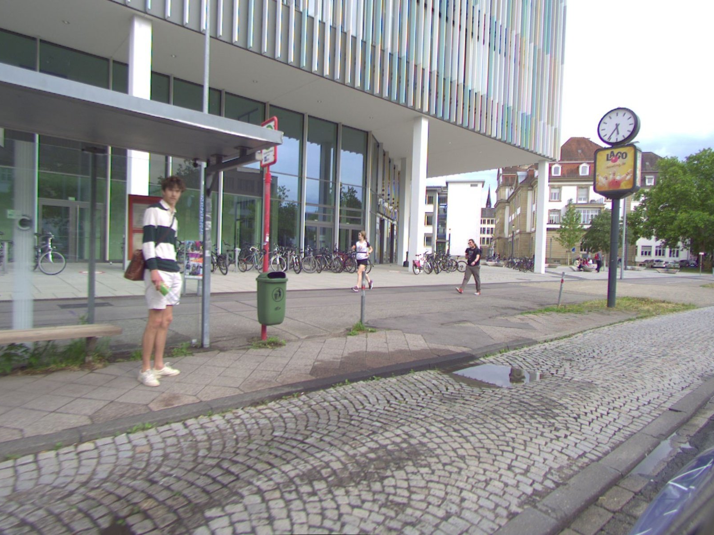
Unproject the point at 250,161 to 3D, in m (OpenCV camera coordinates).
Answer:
(-1.17, -1.11, 4.76)

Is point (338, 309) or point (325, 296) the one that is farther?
point (325, 296)

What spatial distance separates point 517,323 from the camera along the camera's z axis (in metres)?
9.20

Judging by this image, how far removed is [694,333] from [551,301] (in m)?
4.20

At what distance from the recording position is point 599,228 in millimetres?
45481

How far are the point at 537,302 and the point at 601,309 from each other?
62.9 inches

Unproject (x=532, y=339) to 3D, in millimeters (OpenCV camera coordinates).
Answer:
(2950, 1174, 7745)

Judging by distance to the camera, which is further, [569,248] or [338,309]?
[569,248]

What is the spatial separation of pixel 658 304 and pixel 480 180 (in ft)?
201

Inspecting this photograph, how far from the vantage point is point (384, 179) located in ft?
104

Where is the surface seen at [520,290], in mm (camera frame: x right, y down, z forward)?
(5807, 802, 16252)

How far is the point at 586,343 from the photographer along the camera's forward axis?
7965mm

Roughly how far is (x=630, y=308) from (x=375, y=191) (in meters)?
19.0

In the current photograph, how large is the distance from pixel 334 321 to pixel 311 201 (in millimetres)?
16810

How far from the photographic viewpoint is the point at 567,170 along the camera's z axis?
3189 inches

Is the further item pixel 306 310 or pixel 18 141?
pixel 306 310

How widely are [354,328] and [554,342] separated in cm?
358

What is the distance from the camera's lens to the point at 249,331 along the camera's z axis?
6575mm

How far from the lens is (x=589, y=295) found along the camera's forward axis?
16.0 metres

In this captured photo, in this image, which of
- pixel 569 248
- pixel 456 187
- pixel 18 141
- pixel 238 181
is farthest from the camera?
pixel 456 187

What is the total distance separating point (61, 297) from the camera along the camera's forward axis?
28.0ft

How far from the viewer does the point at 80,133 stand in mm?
4450

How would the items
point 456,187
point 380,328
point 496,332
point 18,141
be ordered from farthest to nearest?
point 456,187 > point 496,332 > point 380,328 > point 18,141
